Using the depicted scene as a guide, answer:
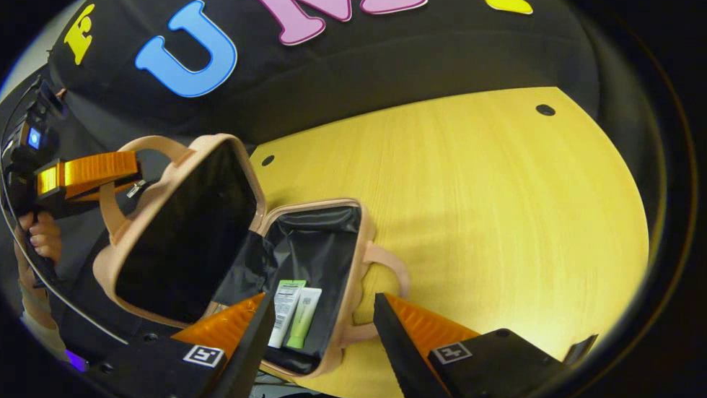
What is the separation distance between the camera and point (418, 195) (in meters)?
0.421

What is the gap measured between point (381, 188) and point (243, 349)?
421 mm

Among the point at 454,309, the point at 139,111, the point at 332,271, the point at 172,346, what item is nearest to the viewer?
the point at 172,346

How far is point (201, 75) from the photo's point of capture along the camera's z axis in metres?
0.464

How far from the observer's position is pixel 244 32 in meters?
0.375

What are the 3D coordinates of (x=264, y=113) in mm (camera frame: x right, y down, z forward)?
(-278, -314, 656)

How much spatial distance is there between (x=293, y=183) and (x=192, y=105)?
0.470 metres

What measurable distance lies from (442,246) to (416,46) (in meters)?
0.507

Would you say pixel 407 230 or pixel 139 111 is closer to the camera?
pixel 407 230

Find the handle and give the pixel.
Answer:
(142, 149)

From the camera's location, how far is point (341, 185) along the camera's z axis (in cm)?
52.3

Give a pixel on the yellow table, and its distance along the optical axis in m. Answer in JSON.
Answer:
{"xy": [488, 220], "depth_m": 0.333}

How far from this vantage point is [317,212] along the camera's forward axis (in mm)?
406

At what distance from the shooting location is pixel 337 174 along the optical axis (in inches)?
21.67

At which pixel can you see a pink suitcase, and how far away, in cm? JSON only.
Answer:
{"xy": [315, 209], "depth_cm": 40.9}

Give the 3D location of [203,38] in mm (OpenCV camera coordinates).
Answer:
(-361, -478, 358)

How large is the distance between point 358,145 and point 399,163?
0.147 m

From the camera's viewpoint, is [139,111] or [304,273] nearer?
[304,273]

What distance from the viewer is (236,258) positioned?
0.372 m

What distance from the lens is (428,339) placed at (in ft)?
0.283
